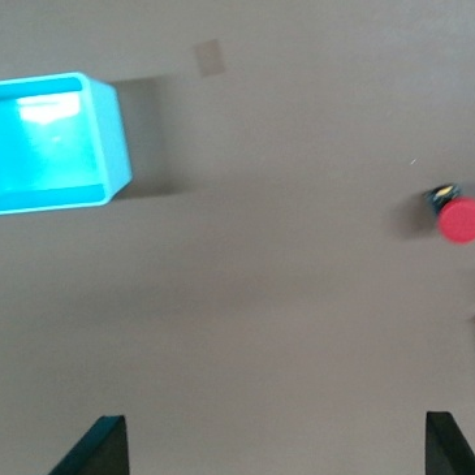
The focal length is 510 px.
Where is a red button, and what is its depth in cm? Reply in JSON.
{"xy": [461, 221], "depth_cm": 41.6}
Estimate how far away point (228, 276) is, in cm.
51.1
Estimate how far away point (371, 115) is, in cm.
46.7
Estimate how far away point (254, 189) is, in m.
0.488
